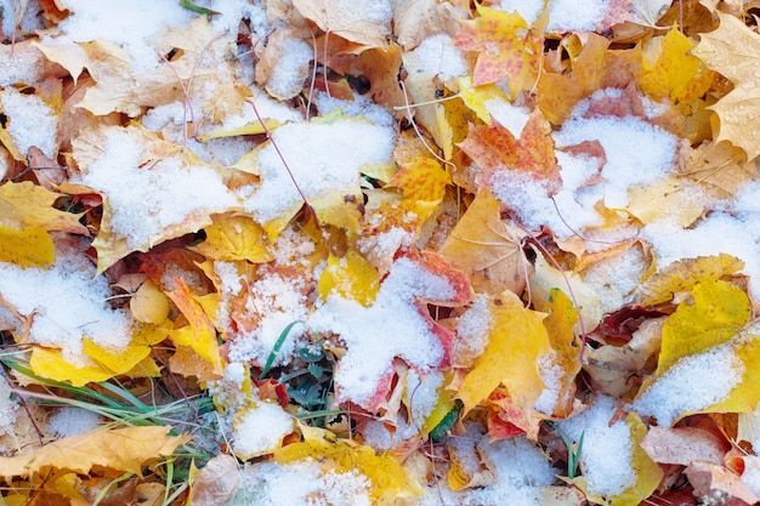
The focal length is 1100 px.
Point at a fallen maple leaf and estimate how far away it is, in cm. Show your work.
Position in the image: (162, 80)
Endpoints: (38, 46), (249, 90)
Size in the image = √((249 - 38)² + (90 - 46)²) = 216 px
Physical size ≈ 12.2 cm
Distance from the camera = focal length × physical size / size in the image = 1100 × 12.2 / 216 = 62.1 cm
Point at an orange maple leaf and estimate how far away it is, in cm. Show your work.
Position in the image: (515, 151)
Endpoints: (465, 138), (555, 159)
Size in the image = √((555 - 465)² + (159 - 138)²) = 92 px
Physical size ≈ 5.0 cm
Distance from the camera = focal length × physical size / size in the image = 1100 × 5.0 / 92 = 59.8 cm
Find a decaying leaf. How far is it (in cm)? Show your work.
Position in the image: (510, 359)
Endpoints: (510, 420), (519, 299)
Size in the image = √((519 - 510)² + (420 - 299)²) = 121 px
Physical size ≈ 6.3 cm
Distance from the camera = focal length × physical size / size in the image = 1100 × 6.3 / 121 = 57.3 cm
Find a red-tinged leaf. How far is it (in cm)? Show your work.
Position in the image: (392, 327)
Endpoints: (335, 388), (451, 267)
Size in the image = √((451 - 335)² + (388 - 267)²) = 168 px
Physical size ≈ 8.9 cm
Distance from the camera = focal length × physical size / size in the image = 1100 × 8.9 / 168 = 58.3 cm
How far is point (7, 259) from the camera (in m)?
0.59
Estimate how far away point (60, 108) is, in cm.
61.4
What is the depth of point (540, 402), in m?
0.58
